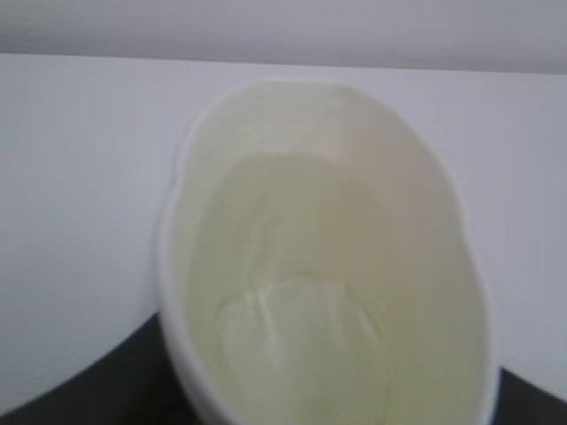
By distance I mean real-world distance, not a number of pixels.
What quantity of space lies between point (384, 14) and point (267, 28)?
0.088 m

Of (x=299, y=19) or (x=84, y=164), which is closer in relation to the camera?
(x=84, y=164)

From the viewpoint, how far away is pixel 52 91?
25.3 cm

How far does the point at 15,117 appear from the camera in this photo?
0.231 meters

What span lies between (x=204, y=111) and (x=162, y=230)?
97mm

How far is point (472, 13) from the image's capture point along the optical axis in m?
0.339

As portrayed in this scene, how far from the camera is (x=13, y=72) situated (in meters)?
0.263

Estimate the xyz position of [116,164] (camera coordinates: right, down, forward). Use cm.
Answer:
(-8.1, -1.6, 21.3)

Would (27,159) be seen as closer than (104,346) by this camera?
No

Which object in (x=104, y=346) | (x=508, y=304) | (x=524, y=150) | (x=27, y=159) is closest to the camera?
(x=104, y=346)

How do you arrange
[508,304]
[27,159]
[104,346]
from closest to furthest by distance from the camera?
[104,346]
[508,304]
[27,159]

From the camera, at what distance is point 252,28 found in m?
0.321

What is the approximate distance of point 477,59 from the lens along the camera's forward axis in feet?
1.223

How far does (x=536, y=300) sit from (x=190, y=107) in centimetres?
20.1

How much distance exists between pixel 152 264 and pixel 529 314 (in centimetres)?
15.0

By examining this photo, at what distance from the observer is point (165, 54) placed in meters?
0.326

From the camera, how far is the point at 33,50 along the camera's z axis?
0.309 meters

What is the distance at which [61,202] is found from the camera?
0.190 metres

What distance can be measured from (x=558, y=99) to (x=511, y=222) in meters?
0.168

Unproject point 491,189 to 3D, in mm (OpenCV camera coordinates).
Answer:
(110, -4, 234)

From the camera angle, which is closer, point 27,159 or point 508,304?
point 508,304

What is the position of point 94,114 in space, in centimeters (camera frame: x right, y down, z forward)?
(-10.4, -4.6, 24.1)

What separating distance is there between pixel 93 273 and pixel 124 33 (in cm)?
20.8
